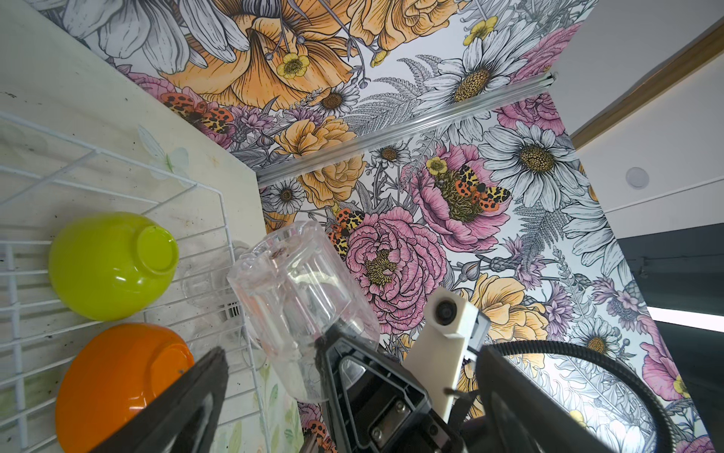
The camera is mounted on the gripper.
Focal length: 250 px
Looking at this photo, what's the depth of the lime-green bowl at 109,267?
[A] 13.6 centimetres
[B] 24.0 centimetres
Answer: [B]
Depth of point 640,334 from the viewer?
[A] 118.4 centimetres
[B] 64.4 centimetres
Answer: [B]
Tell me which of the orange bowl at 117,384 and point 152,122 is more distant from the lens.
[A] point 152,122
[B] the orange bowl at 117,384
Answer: [A]
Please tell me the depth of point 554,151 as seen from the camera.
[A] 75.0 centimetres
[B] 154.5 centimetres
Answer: [A]
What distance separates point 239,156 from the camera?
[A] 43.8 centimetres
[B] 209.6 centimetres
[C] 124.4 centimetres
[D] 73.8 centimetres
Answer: [D]
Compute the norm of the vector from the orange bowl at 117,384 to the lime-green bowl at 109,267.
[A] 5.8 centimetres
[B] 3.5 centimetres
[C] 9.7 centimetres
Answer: [C]
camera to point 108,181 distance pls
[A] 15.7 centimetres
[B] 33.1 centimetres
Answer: [B]
